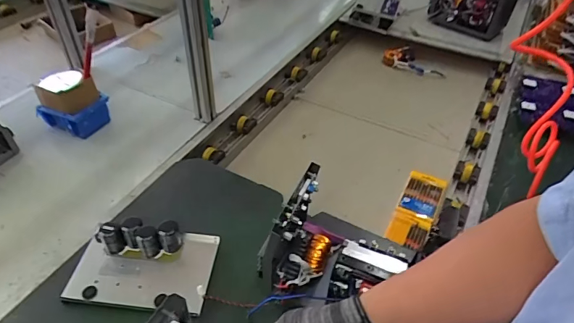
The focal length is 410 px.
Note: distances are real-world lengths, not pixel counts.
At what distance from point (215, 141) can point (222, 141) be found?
1.6cm

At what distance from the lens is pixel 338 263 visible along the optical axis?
614 millimetres

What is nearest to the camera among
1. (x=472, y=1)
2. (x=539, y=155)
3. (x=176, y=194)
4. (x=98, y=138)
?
(x=539, y=155)

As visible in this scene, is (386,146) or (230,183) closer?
(230,183)

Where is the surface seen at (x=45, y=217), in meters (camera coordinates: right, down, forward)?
(-0.472, 0.110, 0.801)

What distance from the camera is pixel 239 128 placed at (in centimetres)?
107.7

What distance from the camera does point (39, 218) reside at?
31.53 inches

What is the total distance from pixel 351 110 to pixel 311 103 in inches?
5.02

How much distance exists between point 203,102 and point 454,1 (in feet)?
3.770

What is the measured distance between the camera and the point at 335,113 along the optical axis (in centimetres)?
124.3

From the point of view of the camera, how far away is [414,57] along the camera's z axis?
1488 mm

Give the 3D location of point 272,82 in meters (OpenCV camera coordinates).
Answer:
(-0.042, -0.236, 1.234)

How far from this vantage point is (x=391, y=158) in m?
1.098

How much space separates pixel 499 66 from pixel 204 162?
1.090m

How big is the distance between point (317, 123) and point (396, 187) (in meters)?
0.301

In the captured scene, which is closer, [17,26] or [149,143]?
[149,143]

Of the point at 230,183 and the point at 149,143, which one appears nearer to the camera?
the point at 230,183

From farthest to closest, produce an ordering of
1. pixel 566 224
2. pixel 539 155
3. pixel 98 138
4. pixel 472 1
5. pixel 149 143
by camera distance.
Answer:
1. pixel 472 1
2. pixel 98 138
3. pixel 149 143
4. pixel 539 155
5. pixel 566 224

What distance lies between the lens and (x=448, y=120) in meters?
1.315

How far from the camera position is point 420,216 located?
0.923 metres

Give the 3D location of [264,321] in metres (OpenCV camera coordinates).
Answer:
(-0.037, 0.258, 0.660)

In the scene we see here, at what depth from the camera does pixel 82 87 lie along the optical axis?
937 millimetres

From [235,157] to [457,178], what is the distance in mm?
539
